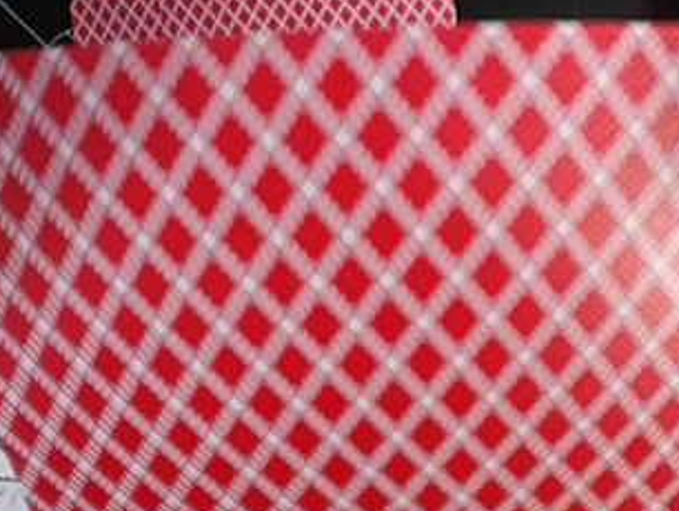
I need to know: is the spot at pixel 127,92 over 2 cm from the camera? (Y/N) Y
If I'm looking through this camera, how far away is the spot at pixel 151,21? 15.3 cm or so.
Give me the depth of the spot at pixel 147,3. 15.2 cm.
Compare the depth of the spot at pixel 136,34 and the spot at pixel 89,69. Which is farther? It would be the spot at pixel 136,34.
How far back from the lens is the spot at pixel 433,303? Roughly 4.1 cm from the viewpoint.
Tell me the distance from the viewpoint to the spot at pixel 480,69. That's 3.6 cm.
